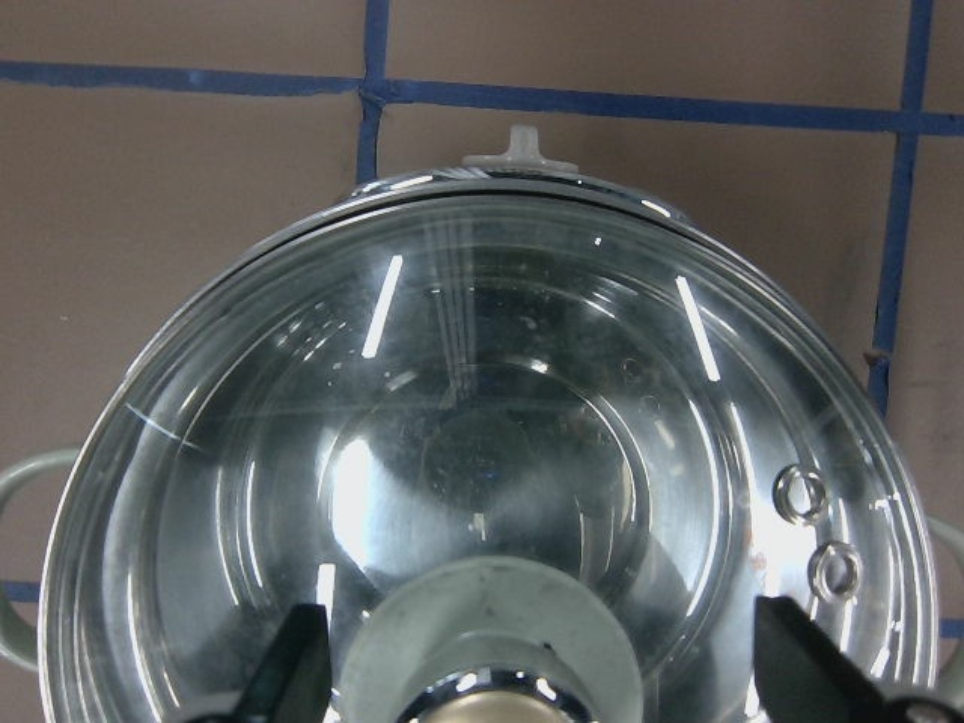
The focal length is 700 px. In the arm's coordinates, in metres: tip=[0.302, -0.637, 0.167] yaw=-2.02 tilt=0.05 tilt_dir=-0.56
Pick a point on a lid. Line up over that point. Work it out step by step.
Lid: at (407, 443)
Spot straight below the gripper: (538, 618)
Gap right in the picture ≈ -0.039 m
Gap up in the picture ≈ 0.028 m
Picture right, in the arm's axes = (cos(yaw), sin(yaw)) = (cos(-2.02), sin(-2.02)) = (-0.434, -0.901)
Picture up, in the arm's axes = (-sin(yaw), cos(yaw)) = (0.901, -0.434)
Move = gap right × picture right + gap up × picture up = -0.039 × (-0.434, -0.901) + 0.028 × (0.901, -0.434) = (0.042, 0.023) m
Target = tip + move = (0.302, -0.637) + (0.042, 0.023) = (0.344, -0.614) m
Length of the move = √(0.042² + 0.023²) = 0.048 m
Lined up before moving (within 0.02 m)? 0.048 ≥ 0.02, so no
